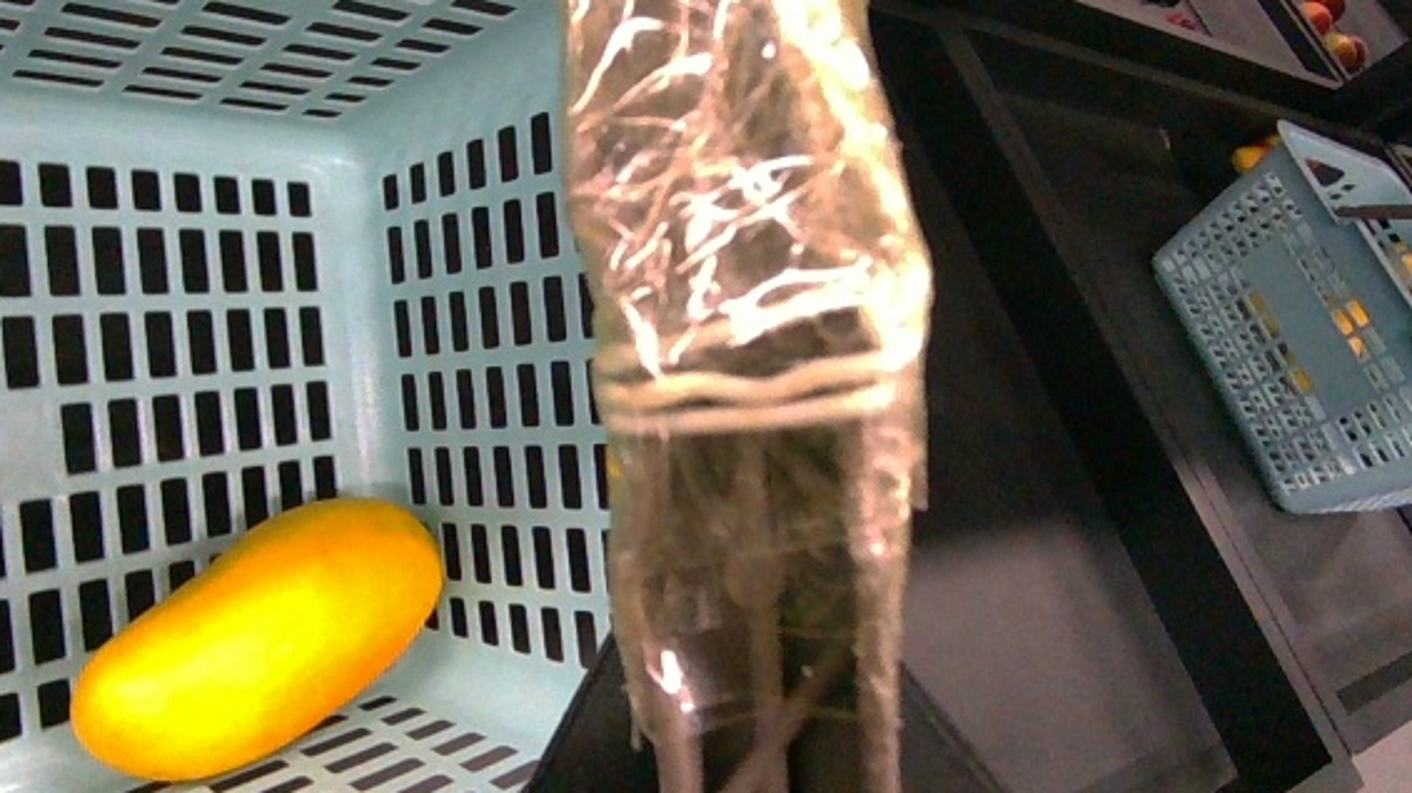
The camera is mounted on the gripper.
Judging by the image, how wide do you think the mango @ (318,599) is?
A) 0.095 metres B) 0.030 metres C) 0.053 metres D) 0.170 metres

C) 0.053 metres

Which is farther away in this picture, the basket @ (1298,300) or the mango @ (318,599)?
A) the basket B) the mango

A) the basket

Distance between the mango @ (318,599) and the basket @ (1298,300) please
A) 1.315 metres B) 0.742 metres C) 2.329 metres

A) 1.315 metres

